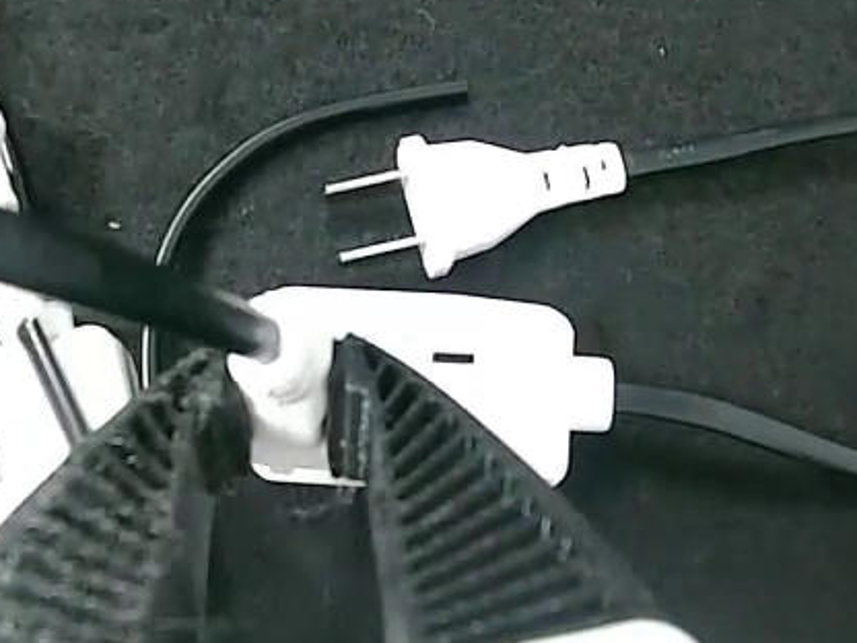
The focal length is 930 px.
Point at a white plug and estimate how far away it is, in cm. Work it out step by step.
Position in the image: (472, 192)
Opposite edges: (473, 253), (477, 142)
Apparent span = √((477 − 473)² + (253 − 142)²) = 111 px
Real span ≈ 1.9 cm
Distance = focal length × real span / apparent span = 930 × 1.9 / 111 = 15.9 cm
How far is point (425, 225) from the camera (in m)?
0.159
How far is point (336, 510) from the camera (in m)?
0.156
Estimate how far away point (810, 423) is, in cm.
16.1
